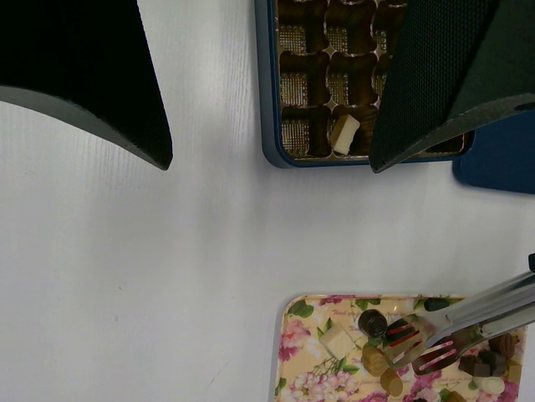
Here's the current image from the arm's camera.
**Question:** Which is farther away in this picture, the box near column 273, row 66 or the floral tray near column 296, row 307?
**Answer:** In terms of distance to the camera, between the box near column 273, row 66 and the floral tray near column 296, row 307 the larger belongs to the floral tray.

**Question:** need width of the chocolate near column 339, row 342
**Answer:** From the image, the width of the chocolate near column 339, row 342 is estimated at 25 mm.

